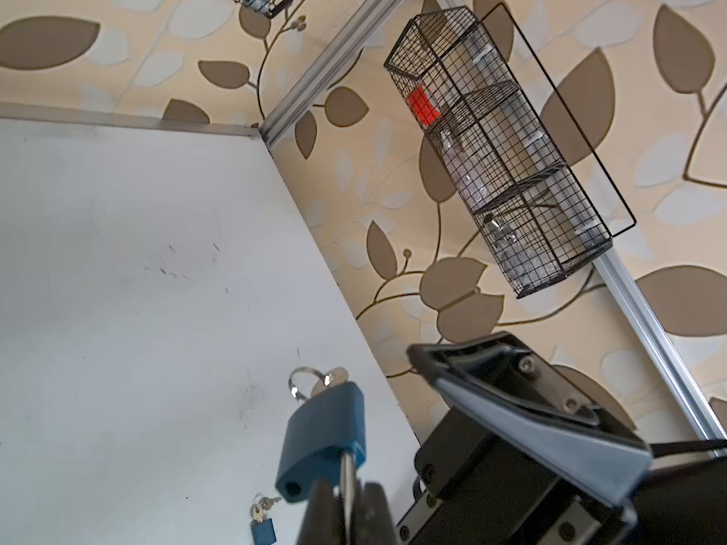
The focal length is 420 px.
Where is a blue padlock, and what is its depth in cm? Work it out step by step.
Position in the image: (322, 434)
Endpoints: (278, 468), (364, 417)
Size in the image = √((364 − 278)² + (468 − 417)²) = 100 px
Real size ≈ 2.5 cm
Depth = focal length × real size / size in the image = 420 × 2.5 / 100 = 10.5 cm
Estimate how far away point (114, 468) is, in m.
0.414
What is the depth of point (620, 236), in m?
0.604
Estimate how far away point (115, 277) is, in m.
0.502
